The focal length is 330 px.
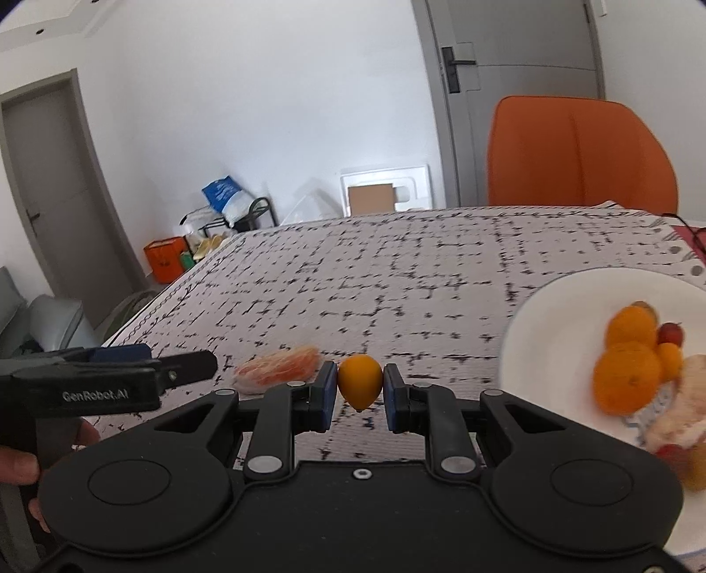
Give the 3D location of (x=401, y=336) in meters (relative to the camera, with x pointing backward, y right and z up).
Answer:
(-0.243, 0.029, -0.034)

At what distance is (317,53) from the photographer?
4.352ft

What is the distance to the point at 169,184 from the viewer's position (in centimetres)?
194.9

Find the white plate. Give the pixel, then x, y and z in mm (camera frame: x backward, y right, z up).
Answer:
[552,318], at (-184, 120, -17)

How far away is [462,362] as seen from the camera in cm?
20.8

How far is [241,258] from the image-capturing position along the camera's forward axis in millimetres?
445

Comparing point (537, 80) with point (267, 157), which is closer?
point (537, 80)

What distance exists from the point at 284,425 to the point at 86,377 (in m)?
0.106

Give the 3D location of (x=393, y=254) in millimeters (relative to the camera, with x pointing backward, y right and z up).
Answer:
(-352, 34, 40)

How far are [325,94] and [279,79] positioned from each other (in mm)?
282

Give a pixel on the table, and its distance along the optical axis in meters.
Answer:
(397, 273), 0.317 meters

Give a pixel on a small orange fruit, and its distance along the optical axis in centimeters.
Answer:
(360,386), 11.6 centimeters

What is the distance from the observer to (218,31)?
129.9 cm

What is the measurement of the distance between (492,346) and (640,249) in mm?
230

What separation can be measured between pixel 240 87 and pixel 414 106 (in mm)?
972

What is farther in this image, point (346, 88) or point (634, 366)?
point (346, 88)

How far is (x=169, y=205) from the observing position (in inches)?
80.53

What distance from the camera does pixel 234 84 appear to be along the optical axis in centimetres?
149.3

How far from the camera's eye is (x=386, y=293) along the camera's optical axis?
0.291 m

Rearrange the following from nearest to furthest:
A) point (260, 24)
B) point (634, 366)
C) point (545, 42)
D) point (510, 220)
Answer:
1. point (634, 366)
2. point (510, 220)
3. point (545, 42)
4. point (260, 24)
